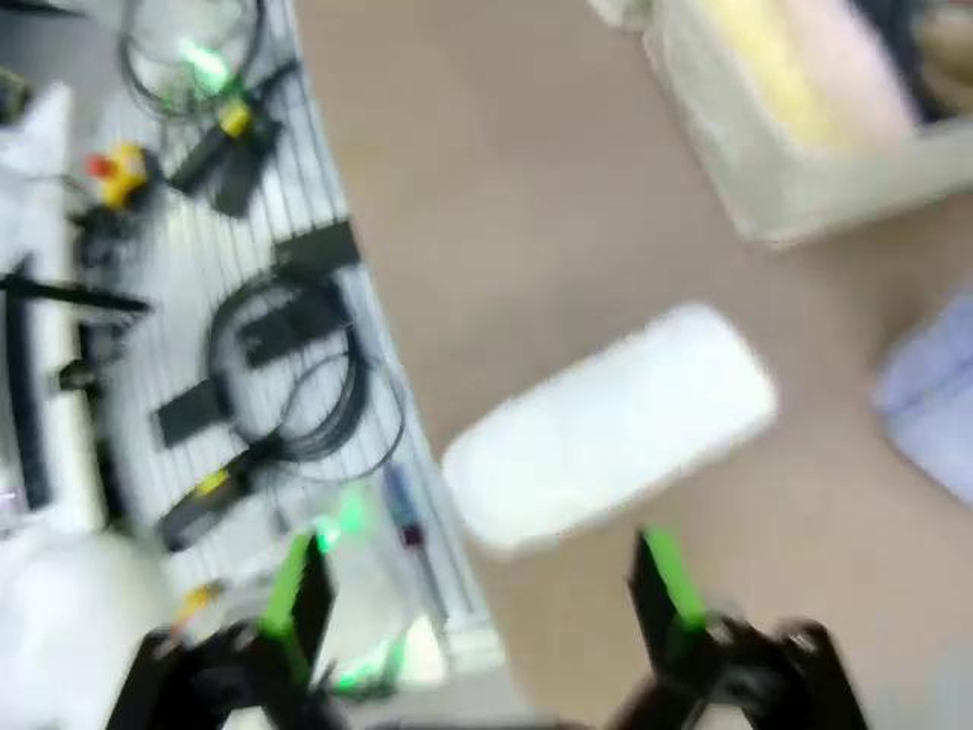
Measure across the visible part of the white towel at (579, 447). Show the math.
Actual size ~ 21.4 cm
Edges: (459, 515), (753, 351)
Apparent size = sqrt((753 - 459)**2 + (515 - 351)**2) = 337 px
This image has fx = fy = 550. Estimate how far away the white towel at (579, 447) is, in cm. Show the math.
Distance = focal length * actual size / apparent size = 550 * 21.4 / 337 = 34.9 cm
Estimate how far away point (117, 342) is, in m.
0.628
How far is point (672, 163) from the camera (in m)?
0.390
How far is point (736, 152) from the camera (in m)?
0.305
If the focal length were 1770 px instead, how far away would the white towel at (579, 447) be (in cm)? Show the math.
Distance = focal length * actual size / apparent size = 1770 * 21.4 / 337 = 112.4 cm
